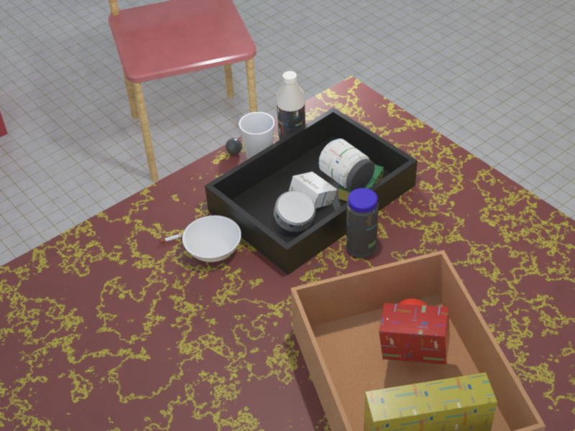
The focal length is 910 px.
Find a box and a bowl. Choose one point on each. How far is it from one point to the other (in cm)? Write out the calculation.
Box: at (314, 188), depth ~ 193.2 cm
Bowl: at (211, 238), depth ~ 191.1 cm
Difference across the image ~ 24.1 cm
Depth difference = 193.2 - 191.1 = 2.1 cm
Distance = sqrt(difference across the image**2 + depth difference**2) = sqrt(24.1**2 + 2.1**2) = 24.2 cm
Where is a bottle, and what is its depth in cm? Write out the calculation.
Pixel: (290, 105)
Opposite edges: (289, 71), (292, 131)
Apparent size = sqrt((292 - 289)**2 + (131 - 71)**2) = 60 px
Actual size ~ 14.3 cm
Depth = focal length * actual size / apparent size = 910 * 14.3 / 60 = 216.9 cm
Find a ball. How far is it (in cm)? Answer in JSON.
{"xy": [233, 146], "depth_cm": 207.7}
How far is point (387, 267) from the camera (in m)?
1.681
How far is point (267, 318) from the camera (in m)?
1.758
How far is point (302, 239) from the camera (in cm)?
180.2
